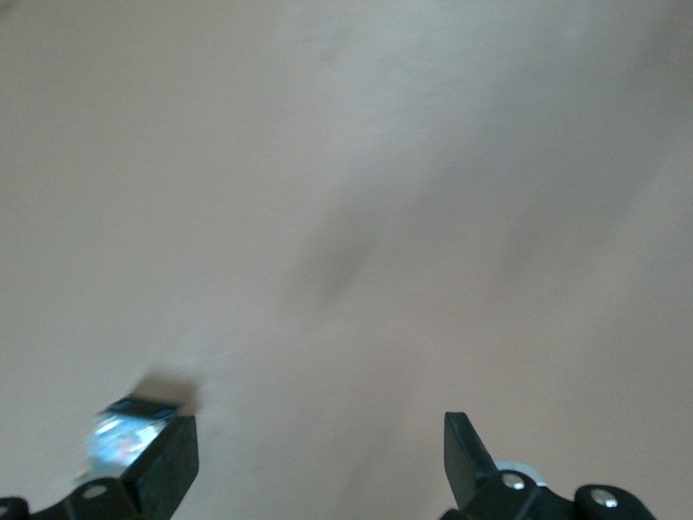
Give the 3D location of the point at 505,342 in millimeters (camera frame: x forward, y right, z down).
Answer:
(248, 92, 46)

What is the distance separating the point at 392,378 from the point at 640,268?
16.2 cm

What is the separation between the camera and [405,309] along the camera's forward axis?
0.804 ft

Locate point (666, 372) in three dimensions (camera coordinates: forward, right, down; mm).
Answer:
(252, 192, 65)

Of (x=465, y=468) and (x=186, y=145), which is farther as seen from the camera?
(x=186, y=145)

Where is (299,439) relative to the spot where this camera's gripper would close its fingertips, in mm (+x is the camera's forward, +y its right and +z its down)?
(83, -20, 41)

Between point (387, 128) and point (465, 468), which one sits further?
point (387, 128)

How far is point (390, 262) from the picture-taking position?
0.243 metres

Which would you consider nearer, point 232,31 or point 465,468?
point 465,468

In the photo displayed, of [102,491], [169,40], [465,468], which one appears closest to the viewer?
[102,491]

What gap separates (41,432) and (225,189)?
0.584 feet

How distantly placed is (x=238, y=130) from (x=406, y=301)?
13.7cm

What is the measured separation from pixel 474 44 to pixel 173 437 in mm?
245

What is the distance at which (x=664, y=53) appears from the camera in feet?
0.794

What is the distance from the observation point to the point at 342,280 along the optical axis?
24.3 centimetres

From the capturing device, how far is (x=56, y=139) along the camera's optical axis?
234mm

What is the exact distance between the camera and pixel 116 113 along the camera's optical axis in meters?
0.234

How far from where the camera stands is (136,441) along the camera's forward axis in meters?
0.217

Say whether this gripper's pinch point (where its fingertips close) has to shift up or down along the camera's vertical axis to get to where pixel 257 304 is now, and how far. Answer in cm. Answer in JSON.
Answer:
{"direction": "up", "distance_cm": 3.9}

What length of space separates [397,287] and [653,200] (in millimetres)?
160

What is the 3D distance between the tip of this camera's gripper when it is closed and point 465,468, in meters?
0.061

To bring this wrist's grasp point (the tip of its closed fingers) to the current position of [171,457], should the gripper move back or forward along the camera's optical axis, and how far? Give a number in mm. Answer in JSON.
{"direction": "back", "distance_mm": 36}

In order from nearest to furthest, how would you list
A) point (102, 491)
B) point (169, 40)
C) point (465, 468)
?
1. point (102, 491)
2. point (465, 468)
3. point (169, 40)

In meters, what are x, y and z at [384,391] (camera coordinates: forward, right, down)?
(0.247, 0.021, 0.075)

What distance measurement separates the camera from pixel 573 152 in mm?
243

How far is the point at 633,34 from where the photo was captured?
0.790 ft

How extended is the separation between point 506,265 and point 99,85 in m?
0.254
